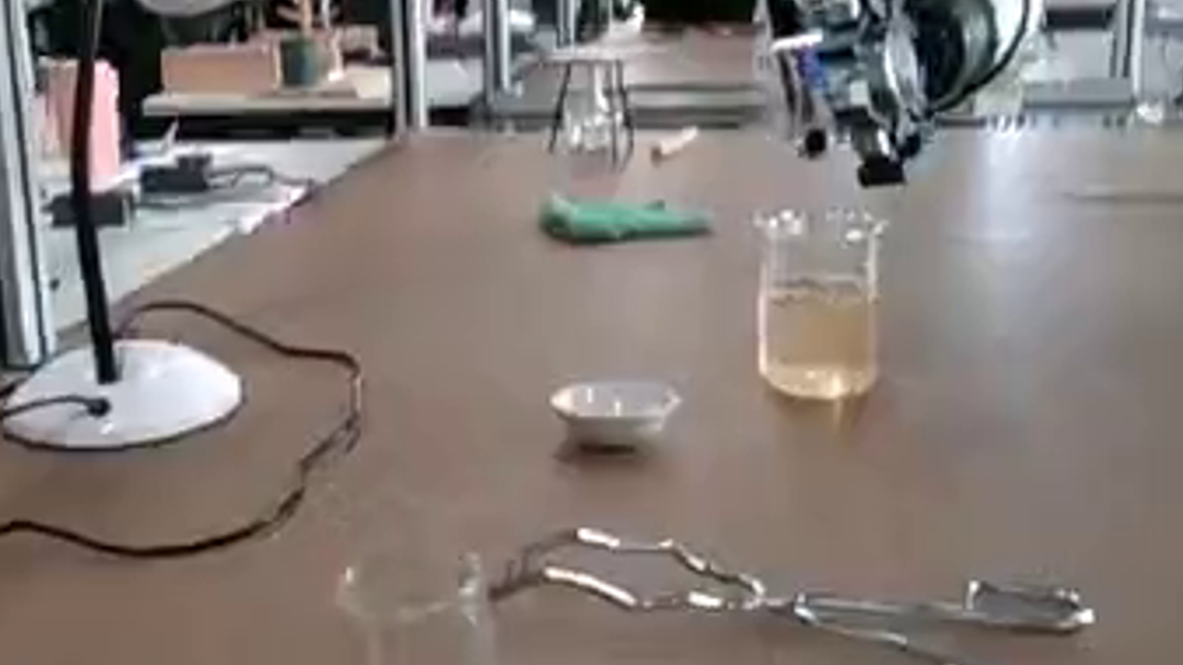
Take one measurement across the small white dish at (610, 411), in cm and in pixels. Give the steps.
Actual size: about 6.1 cm
Edges: (558, 414), (673, 414)
Size in pixels = 673 - 558 = 115 px
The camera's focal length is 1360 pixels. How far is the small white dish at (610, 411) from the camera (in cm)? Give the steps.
Distance from the camera = focal length * actual size / size in pixels = 1360 * 6.1 / 115 = 72.1 cm
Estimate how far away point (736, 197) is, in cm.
145.4
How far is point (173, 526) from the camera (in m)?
0.64
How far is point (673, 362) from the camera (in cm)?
87.5
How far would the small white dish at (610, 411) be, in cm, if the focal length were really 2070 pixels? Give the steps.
Distance from the camera = focal length * actual size / size in pixels = 2070 * 6.1 / 115 = 109.8 cm
